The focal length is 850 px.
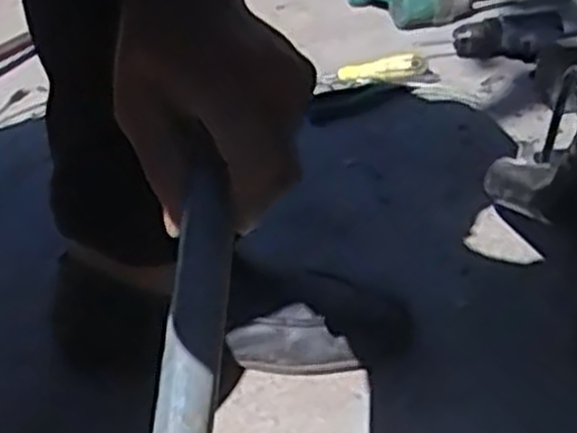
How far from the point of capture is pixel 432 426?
535 mm

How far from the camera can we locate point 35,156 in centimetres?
99.7

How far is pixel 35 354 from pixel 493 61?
722mm

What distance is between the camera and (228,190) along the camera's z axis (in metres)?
0.349

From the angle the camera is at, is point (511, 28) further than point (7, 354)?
Yes

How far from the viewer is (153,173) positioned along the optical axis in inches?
15.06

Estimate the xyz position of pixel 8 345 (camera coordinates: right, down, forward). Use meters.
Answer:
(-0.208, 0.096, 0.633)

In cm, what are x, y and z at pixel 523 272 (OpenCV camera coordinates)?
(19.0, 4.5, 67.5)

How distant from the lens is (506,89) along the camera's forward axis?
3.325ft

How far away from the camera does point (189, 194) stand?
36.3 cm

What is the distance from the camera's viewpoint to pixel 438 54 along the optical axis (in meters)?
1.123

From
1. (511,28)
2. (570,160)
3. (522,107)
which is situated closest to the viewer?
(570,160)

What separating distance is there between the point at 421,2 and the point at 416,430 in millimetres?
805

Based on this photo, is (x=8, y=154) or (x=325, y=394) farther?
(x=8, y=154)

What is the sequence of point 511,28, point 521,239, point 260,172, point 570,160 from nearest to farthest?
1. point 260,172
2. point 570,160
3. point 521,239
4. point 511,28

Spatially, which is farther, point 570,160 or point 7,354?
point 7,354

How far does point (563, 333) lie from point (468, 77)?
53.0 cm

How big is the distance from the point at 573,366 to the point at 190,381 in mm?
344

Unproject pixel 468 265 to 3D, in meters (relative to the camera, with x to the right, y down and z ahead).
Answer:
(0.151, 0.041, 0.705)

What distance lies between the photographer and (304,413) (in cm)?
56.4

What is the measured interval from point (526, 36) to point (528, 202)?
0.515m

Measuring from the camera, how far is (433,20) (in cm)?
119.7

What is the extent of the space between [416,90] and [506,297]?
1.391 ft
